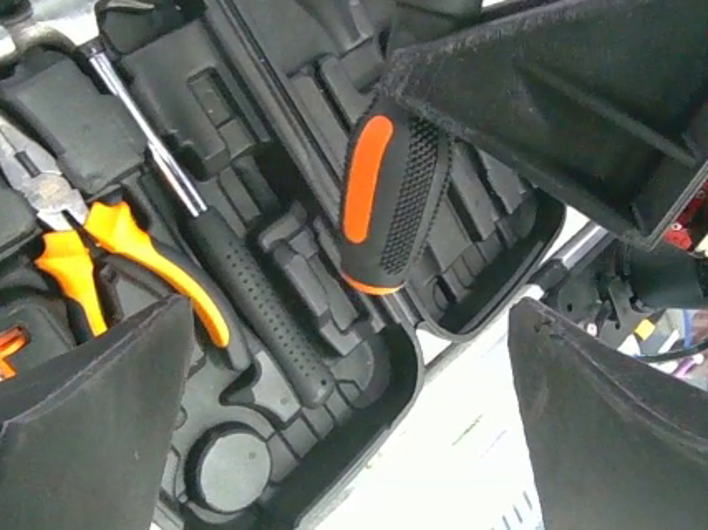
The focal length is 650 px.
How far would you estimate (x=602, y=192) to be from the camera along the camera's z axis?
16.4cm

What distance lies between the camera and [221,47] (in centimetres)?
27.5

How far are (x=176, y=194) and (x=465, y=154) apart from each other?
0.561 ft

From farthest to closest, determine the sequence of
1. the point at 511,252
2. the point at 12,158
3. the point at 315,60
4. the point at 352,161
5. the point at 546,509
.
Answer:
1. the point at 511,252
2. the point at 315,60
3. the point at 12,158
4. the point at 352,161
5. the point at 546,509

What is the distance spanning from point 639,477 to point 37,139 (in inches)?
9.21

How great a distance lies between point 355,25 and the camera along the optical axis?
333 millimetres

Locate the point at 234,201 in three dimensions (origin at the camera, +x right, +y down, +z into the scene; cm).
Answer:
(-5.6, -3.0, 30.2)

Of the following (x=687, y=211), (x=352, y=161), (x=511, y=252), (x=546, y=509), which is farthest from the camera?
(x=511, y=252)

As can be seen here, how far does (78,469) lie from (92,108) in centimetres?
19.0

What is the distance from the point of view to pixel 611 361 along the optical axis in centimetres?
10.2

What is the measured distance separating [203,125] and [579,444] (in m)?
0.22

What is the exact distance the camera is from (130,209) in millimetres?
272

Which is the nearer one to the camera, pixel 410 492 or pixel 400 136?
pixel 400 136

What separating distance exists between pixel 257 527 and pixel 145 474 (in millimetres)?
186

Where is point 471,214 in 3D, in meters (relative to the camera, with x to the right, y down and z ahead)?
(0.067, -0.029, 0.364)

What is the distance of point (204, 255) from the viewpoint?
0.920 ft

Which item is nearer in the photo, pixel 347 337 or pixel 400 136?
pixel 400 136

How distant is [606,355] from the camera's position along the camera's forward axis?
0.11 meters

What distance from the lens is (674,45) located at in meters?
0.14

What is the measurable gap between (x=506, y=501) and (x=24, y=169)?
32.9cm

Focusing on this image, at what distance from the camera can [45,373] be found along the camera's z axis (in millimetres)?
99

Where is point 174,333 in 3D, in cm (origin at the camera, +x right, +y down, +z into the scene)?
(-3.8, 1.4, 13.7)

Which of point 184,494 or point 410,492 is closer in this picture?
point 184,494
